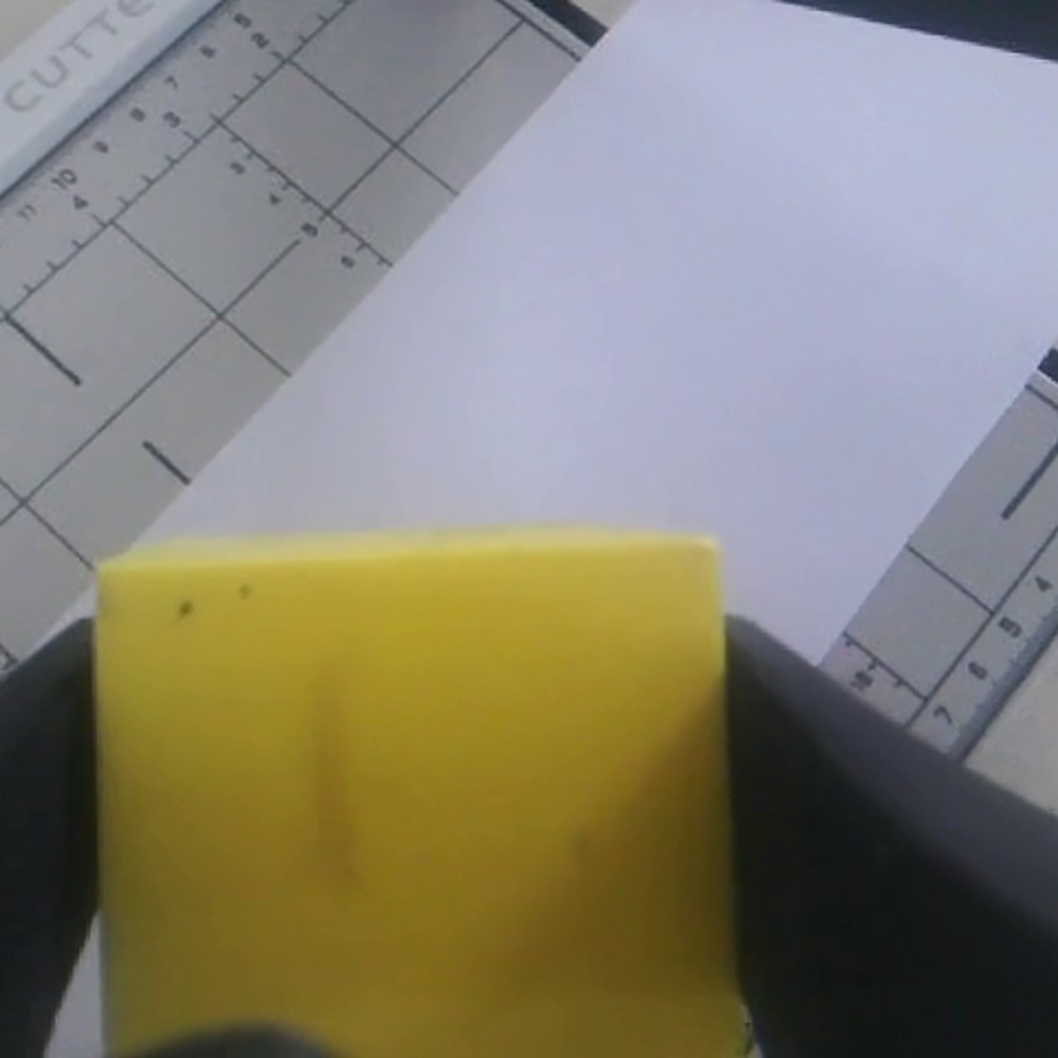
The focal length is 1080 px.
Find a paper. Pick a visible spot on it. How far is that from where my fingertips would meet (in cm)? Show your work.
Where the fingertips would meet: at (425, 769), depth ≈ 12.0 cm
Paper: at (763, 270), depth ≈ 21.5 cm
Forward = object depth - fingertip depth = 21.5 - 12.0 = 9.5 cm
Right of the fingertips ≈ 6.8 cm
Down from the fingertips ≈ -7.3 cm
Straight-line distance = √(forward² + right² + down²) = √(9.5² + 6.8² + (-7.3)²) = 13.8 cm
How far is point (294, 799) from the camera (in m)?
0.103
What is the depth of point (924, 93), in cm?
22.8
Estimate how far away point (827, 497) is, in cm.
19.9
